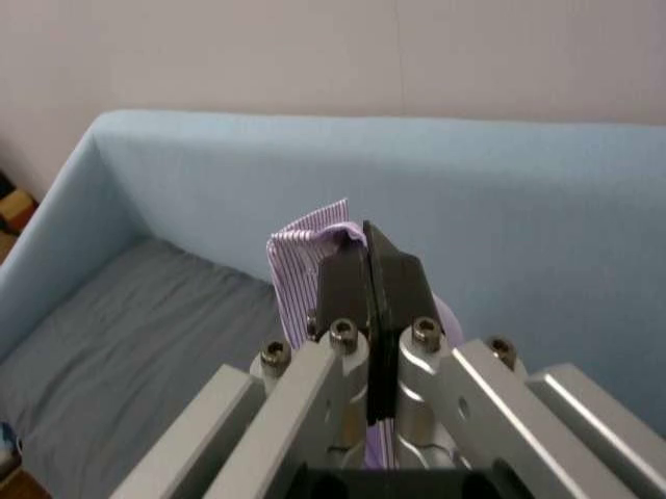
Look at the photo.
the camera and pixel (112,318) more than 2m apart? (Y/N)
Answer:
N
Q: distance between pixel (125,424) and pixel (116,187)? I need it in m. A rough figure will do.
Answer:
0.82
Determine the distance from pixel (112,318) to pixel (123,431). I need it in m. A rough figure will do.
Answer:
0.37
